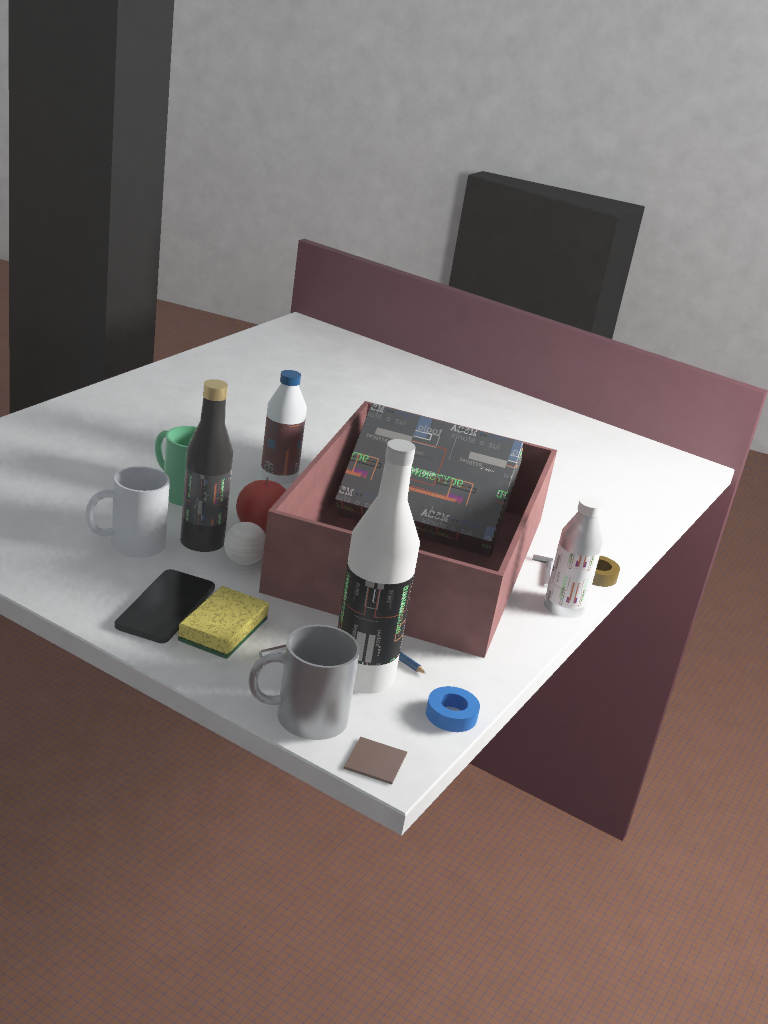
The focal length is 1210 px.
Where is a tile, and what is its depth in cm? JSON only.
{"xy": [375, 760], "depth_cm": 128.9}
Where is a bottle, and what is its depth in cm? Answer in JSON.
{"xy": [284, 431], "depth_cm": 177.6}
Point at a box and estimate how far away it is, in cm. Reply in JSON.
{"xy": [442, 477], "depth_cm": 170.6}
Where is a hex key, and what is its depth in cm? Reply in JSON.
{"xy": [548, 567], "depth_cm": 169.9}
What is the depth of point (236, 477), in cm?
181.7
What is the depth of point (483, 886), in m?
2.349
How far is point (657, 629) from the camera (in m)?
2.303
